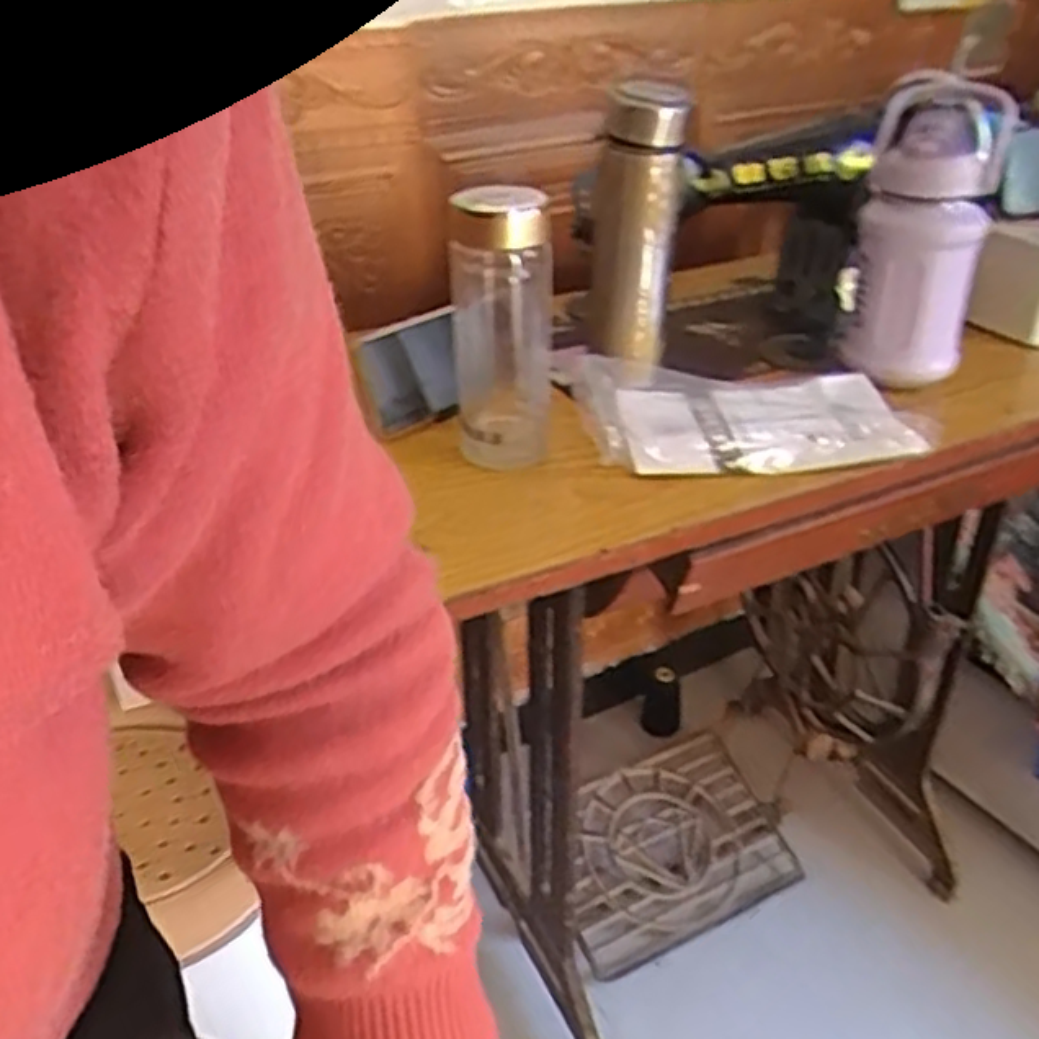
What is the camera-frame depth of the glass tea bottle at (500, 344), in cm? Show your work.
Edge pixels: (500, 184), (500, 470)
Physical size parallel to the image plane ≈ 20.4 cm
Size in pixels = 470 − 184 = 286 px
Focal length ≈ 960 px
Distance from the camera = focal length × physical size / size in pixels = 960 × 20.4 / 286 = 68.5 cm
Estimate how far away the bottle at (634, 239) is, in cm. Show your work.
Edge pixels: (653, 79), (614, 358)
Physical size parallel to the image plane ≈ 22.9 cm
Size in pixels = √((653 − 614)² + (358 − 79)²) = 282 px
Distance from the camera = focal length × physical size / size in pixels = 960 × 22.9 / 282 = 78.0 cm
